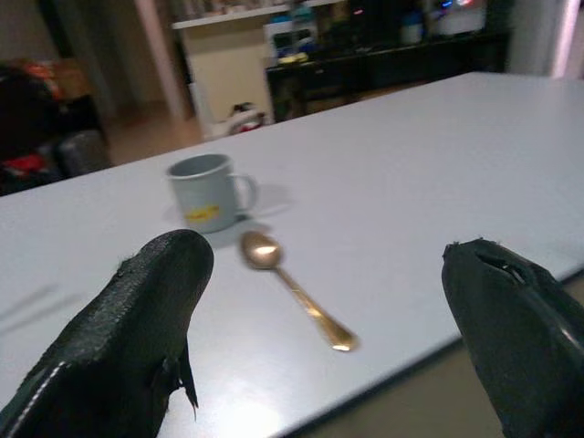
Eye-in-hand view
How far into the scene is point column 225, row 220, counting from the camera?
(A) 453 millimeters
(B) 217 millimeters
(A)
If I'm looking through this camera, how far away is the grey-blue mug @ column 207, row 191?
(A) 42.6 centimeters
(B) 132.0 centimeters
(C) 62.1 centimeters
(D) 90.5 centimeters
(A)
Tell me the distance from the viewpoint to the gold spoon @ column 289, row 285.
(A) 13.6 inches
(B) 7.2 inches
(A)
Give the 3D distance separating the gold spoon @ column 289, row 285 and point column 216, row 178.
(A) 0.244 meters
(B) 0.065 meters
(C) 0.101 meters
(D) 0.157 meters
(D)
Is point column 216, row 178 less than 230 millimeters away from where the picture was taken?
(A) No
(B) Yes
(A)
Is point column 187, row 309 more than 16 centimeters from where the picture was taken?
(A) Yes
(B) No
(B)
